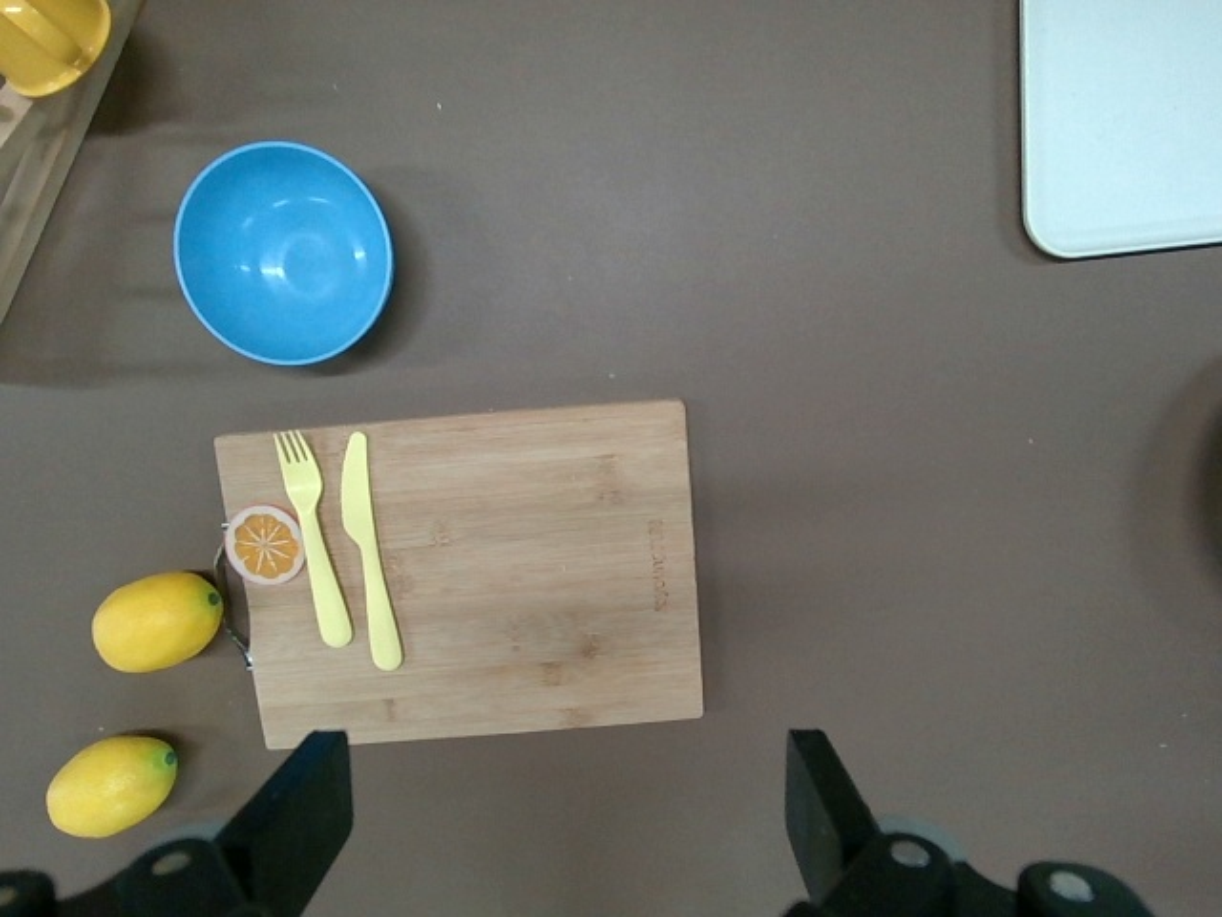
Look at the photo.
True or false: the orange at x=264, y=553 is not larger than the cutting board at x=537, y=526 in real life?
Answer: true
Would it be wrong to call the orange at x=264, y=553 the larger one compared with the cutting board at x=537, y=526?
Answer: yes
